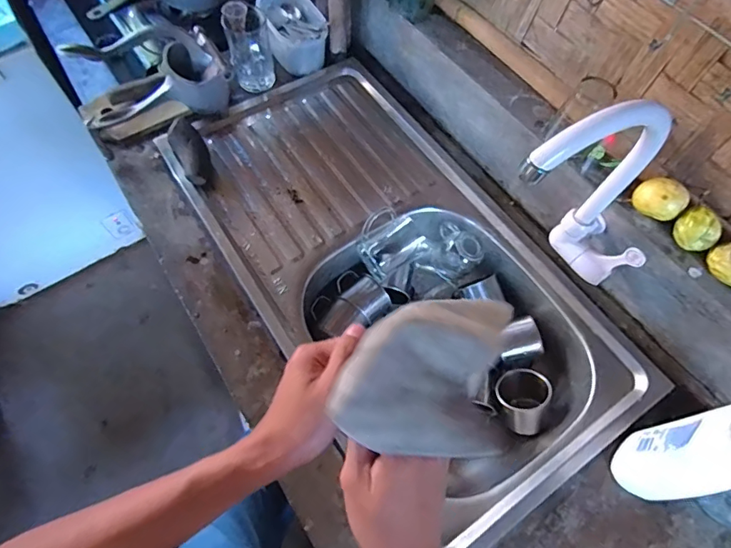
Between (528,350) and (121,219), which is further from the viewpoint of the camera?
(121,219)

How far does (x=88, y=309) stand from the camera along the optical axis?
1.581 metres

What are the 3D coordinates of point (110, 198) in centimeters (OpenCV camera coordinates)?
(-79.3, -23.7, 144.4)

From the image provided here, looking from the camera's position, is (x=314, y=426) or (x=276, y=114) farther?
(x=276, y=114)

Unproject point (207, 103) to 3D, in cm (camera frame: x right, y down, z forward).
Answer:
(-25.9, -28.0, 75.9)

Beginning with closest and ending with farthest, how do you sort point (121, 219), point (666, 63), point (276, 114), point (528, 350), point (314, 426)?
point (314, 426), point (666, 63), point (528, 350), point (276, 114), point (121, 219)

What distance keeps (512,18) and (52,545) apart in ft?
2.705

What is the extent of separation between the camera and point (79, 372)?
58.88 inches

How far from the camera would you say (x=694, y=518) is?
56.9cm

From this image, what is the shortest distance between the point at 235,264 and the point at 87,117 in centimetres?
36.6

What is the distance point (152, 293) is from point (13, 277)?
0.415 m

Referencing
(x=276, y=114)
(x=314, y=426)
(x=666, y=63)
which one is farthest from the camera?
(x=276, y=114)

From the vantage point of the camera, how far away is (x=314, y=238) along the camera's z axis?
0.716 metres

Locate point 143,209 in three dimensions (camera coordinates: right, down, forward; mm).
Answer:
(-351, -104, 736)

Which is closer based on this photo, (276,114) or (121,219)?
(276,114)

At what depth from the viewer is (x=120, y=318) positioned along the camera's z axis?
5.182 feet

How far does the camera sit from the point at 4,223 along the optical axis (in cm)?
135.9

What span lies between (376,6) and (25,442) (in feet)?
4.960

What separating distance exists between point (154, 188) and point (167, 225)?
8.2 cm

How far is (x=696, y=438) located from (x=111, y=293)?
1649 millimetres

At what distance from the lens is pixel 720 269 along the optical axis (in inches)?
22.26

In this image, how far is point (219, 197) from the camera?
2.432 feet

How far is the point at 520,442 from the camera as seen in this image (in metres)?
0.700
